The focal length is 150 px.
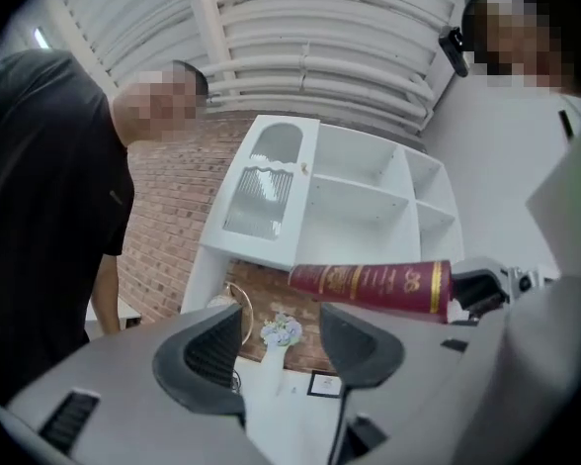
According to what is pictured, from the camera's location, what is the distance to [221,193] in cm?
46.2

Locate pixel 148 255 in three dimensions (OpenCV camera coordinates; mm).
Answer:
(-893, 152, 712)

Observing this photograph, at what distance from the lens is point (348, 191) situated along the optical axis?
0.54 m

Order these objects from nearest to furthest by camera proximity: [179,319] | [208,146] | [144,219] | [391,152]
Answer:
1. [179,319]
2. [391,152]
3. [144,219]
4. [208,146]

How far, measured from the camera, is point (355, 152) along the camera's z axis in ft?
2.26

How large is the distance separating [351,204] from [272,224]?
37.2cm

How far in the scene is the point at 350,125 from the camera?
3.441 ft

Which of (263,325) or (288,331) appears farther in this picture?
(263,325)

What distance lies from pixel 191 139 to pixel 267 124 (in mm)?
940

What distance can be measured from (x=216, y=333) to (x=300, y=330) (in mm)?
529

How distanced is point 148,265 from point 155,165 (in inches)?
34.63

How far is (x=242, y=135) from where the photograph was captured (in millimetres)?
1006

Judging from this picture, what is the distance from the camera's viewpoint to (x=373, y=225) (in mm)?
706

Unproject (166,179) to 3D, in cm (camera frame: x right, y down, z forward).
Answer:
(-93.8, -40.4, 88.8)

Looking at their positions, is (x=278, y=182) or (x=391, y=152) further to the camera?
(x=391, y=152)

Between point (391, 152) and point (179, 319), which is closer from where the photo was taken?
point (179, 319)

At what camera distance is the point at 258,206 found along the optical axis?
1.495 feet

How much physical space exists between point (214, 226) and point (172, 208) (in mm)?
676

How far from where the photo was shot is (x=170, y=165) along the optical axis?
0.93m

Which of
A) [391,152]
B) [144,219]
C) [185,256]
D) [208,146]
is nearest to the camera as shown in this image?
[391,152]

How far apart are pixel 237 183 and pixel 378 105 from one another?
1269 mm

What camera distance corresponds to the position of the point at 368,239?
684 millimetres

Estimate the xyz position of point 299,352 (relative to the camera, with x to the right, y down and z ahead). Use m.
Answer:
(0.050, 0.565, 0.593)
